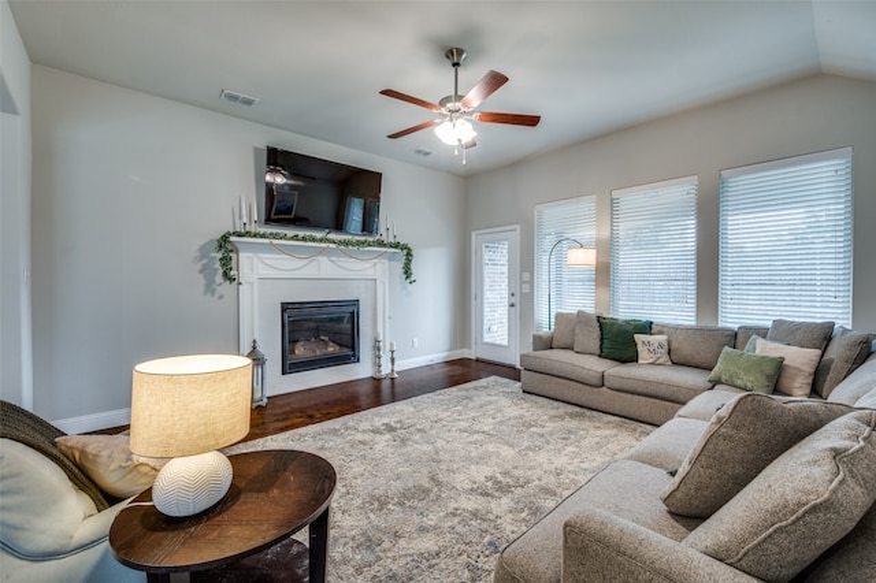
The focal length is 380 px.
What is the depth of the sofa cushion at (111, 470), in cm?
131.1
